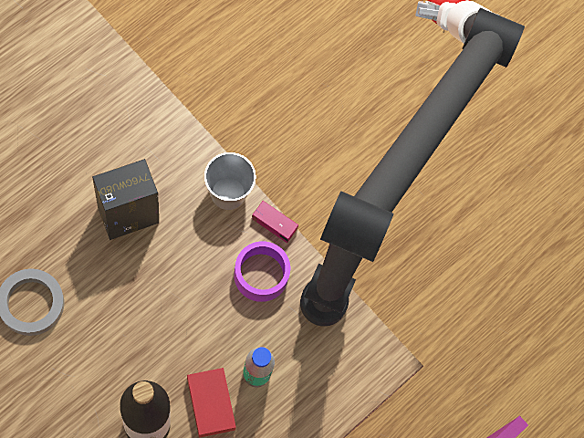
Seen from the camera, the box at <275, 222> lies at a depth of 2.30 meters.
The picture puts the cup at <229, 180> at a depth of 2.34 meters.
Point <308, 303> sits 2.25 meters from the camera.
Of point <320, 26> and point <330, 370>, the camera is closer to point <330, 370>.
The camera's distance to point <259, 161> comes out to 3.27 meters.
The z-distance from the camera to point <431, 178> is 3.29 meters.
The picture puts point <268, 333> at a depth of 2.27 meters.
The picture puts point <130, 395> at a depth of 1.99 meters.
